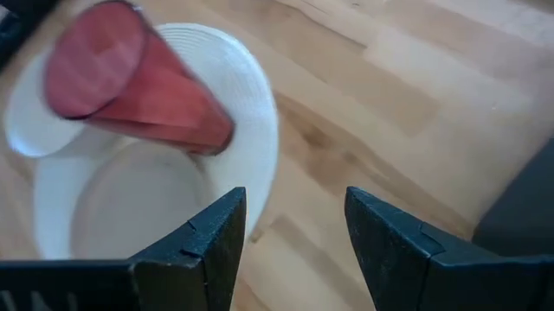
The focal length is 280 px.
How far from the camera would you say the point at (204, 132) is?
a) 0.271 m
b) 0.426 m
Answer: a) 0.271 m
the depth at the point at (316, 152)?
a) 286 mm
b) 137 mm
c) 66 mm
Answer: a) 286 mm
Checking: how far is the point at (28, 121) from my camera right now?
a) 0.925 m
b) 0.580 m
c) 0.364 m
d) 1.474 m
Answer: c) 0.364 m
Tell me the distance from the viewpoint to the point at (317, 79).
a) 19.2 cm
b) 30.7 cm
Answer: b) 30.7 cm
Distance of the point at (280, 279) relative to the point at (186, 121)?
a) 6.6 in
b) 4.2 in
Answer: a) 6.6 in
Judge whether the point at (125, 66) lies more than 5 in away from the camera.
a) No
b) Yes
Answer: b) Yes
